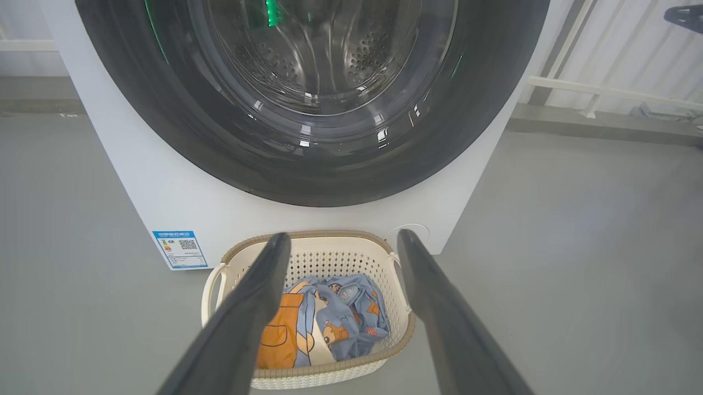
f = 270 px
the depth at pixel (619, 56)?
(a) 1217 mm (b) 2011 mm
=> a
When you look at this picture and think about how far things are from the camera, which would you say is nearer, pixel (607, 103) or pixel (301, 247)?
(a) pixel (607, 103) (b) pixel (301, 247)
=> b
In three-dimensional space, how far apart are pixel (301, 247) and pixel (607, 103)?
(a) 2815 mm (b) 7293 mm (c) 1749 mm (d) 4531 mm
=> c
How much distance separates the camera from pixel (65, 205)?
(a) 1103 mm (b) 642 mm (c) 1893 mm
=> b
